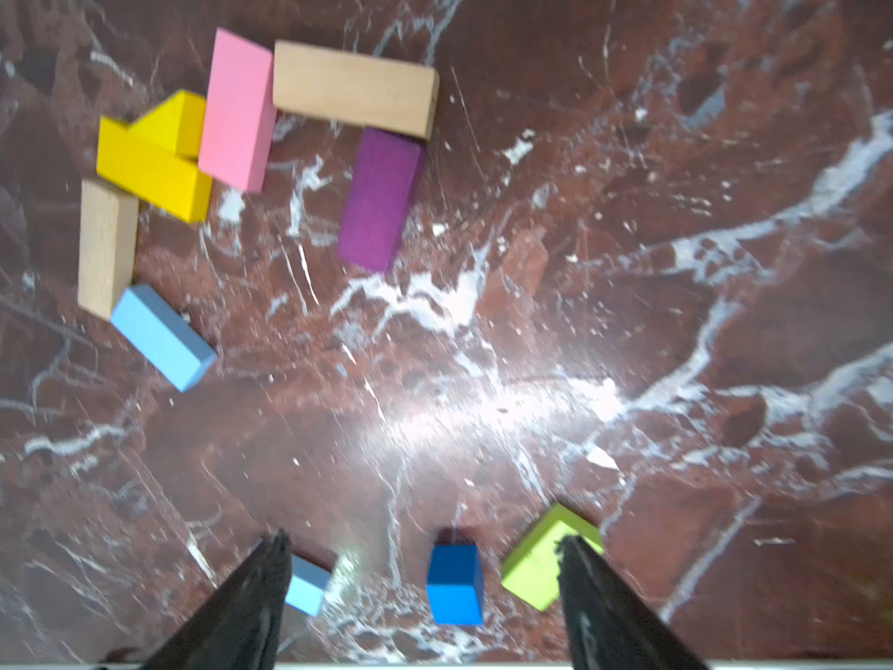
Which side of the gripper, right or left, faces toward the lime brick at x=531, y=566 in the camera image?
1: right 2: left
1: right
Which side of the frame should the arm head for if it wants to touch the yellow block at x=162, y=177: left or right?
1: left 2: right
1: left
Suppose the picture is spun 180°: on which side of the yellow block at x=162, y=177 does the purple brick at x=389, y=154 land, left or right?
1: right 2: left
2: left
